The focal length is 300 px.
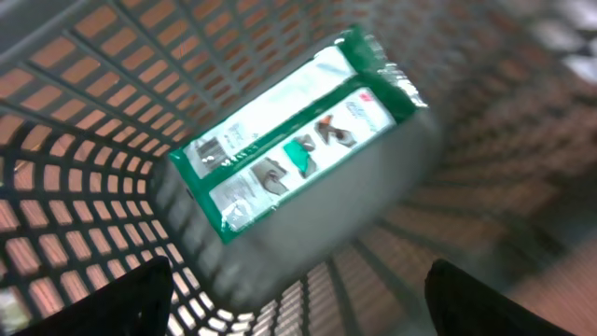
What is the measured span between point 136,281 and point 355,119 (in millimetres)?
348

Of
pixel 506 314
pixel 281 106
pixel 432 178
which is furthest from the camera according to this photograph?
pixel 281 106

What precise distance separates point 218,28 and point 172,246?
0.841 feet

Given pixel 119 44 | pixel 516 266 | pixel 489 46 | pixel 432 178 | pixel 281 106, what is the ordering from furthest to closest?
pixel 281 106 → pixel 432 178 → pixel 489 46 → pixel 119 44 → pixel 516 266

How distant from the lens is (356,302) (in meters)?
0.199

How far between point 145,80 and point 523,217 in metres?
0.306

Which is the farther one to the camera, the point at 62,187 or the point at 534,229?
the point at 62,187

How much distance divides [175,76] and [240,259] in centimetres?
23.0

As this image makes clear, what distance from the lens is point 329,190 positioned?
39.3 cm

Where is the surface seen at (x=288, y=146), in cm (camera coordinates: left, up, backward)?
(1.6, 2.9, -39.1)

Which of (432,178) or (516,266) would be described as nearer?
(516,266)

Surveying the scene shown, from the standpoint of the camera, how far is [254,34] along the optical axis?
12.61 inches

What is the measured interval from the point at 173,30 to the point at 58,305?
0.752 feet

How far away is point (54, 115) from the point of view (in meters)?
0.248

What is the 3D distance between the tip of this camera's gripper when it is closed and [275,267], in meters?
0.302

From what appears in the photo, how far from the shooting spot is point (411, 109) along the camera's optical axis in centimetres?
39.9

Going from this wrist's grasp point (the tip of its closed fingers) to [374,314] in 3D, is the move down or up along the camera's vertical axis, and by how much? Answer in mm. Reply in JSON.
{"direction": "down", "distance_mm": 48}

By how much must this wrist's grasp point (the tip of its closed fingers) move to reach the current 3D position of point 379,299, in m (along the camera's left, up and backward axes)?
(-0.048, -0.045, -0.087)

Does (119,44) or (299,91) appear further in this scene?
(299,91)

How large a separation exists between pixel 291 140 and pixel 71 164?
0.769ft

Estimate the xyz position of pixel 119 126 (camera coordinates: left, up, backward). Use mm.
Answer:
(184, 43, -306)

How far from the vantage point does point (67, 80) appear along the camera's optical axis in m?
0.232

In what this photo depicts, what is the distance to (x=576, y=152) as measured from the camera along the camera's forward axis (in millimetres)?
169

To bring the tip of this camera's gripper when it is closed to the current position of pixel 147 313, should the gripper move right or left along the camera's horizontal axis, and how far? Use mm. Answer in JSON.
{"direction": "left", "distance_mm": 41}

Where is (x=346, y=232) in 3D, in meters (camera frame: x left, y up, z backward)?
(-0.057, -0.081, -0.381)

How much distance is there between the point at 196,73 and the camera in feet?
1.032

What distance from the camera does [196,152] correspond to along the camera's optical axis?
1.305 feet
